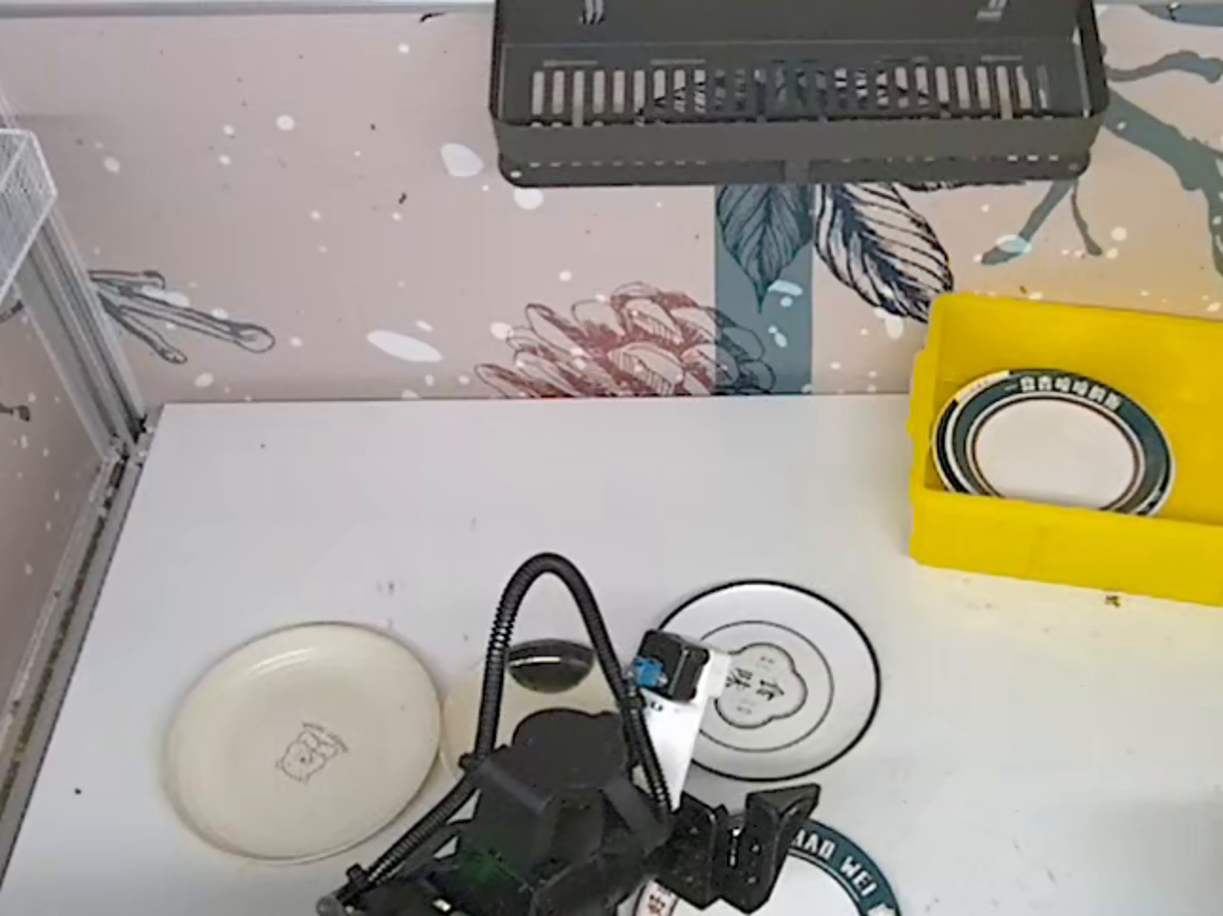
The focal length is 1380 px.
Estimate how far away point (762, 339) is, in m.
1.256
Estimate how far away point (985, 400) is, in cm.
121.9
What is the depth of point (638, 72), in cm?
98.1
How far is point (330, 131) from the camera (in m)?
1.096
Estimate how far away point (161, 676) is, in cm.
106.1
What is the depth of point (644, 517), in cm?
117.6
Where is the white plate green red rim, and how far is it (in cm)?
(1051, 440), 120.6 cm
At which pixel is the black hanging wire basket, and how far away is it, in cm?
(599, 80), 97.8 cm
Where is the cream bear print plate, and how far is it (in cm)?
(300, 742), 102.2 cm
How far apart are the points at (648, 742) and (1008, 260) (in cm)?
65.1
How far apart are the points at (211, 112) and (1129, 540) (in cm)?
79.2
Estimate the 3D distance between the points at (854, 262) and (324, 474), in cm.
49.7
